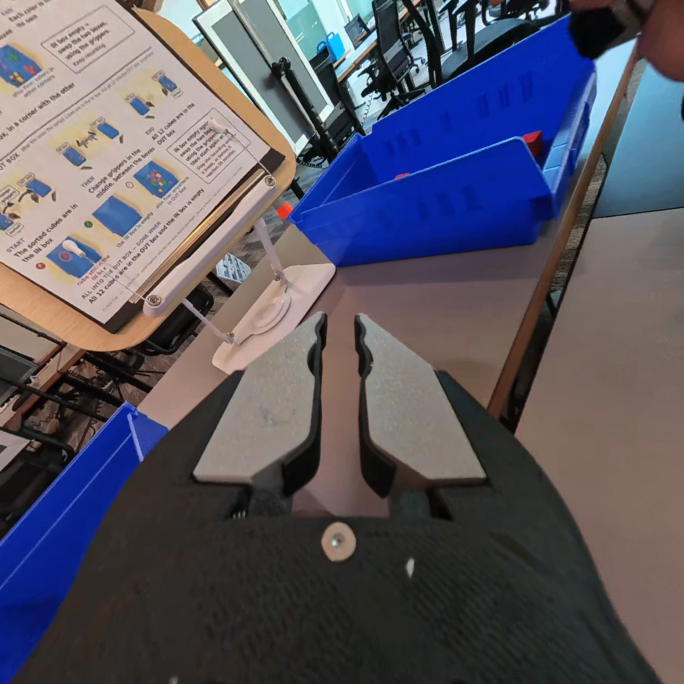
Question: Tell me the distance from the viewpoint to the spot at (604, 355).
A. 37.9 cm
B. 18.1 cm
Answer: B

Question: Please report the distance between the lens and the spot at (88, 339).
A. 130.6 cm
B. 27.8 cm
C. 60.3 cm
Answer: B

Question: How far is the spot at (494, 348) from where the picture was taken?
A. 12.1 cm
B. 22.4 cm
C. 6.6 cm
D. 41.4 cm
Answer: B

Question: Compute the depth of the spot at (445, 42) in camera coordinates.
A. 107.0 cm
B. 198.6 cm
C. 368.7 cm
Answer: C

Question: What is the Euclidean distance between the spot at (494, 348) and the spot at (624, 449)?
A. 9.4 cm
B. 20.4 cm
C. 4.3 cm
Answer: A

